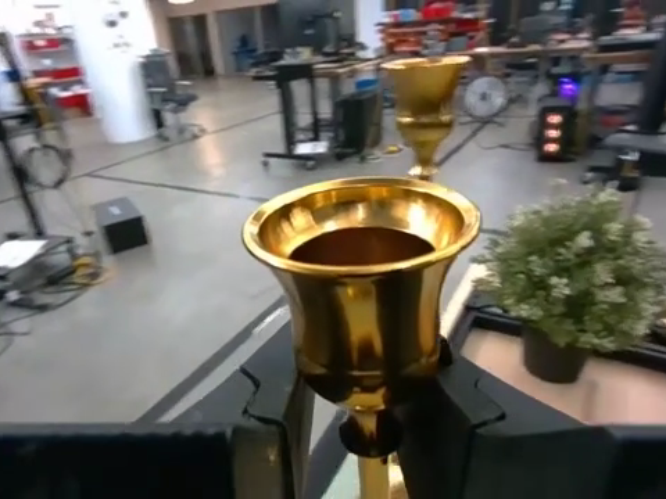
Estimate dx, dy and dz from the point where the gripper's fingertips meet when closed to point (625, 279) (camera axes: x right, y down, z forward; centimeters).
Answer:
(26.2, 0.7, 31.2)

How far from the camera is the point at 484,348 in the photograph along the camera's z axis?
0.59 m

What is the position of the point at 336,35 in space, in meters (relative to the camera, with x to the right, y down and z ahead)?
(0.027, -2.062, 4.337)

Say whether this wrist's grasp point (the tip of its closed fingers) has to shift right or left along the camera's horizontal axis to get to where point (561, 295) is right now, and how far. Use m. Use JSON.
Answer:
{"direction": "right", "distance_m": 0.209}

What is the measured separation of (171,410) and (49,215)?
8.625 feet

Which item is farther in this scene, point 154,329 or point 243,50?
point 243,50

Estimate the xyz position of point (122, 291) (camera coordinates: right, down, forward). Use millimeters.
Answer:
(-1196, 241, 2478)

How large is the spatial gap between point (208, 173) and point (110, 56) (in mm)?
2266

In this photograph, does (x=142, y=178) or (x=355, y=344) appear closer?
(x=355, y=344)

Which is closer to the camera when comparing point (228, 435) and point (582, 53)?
point (228, 435)

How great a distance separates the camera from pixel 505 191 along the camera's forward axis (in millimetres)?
3405

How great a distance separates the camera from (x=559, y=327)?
43.8cm

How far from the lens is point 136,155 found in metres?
5.20

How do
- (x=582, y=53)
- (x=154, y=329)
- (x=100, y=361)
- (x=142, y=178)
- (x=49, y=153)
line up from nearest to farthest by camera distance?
(x=100, y=361)
(x=154, y=329)
(x=49, y=153)
(x=582, y=53)
(x=142, y=178)

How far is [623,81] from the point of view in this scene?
16.127ft

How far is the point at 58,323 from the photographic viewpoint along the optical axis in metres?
2.22

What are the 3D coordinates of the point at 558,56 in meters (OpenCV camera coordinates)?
(2.002, -1.724, 4.114)

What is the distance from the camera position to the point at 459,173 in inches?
151.96

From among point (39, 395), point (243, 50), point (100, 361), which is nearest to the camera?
point (39, 395)

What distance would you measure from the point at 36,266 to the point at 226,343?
1540mm

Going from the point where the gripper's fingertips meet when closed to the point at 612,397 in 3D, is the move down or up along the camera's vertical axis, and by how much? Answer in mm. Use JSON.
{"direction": "down", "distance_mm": 143}

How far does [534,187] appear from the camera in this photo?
343.7 centimetres

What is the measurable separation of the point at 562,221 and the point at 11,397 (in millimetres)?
2121

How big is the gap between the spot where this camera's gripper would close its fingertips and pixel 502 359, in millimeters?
517

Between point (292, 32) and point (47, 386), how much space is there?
382.0 centimetres

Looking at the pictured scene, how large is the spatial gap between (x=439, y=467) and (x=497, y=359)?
542 millimetres

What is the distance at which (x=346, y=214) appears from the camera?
90mm
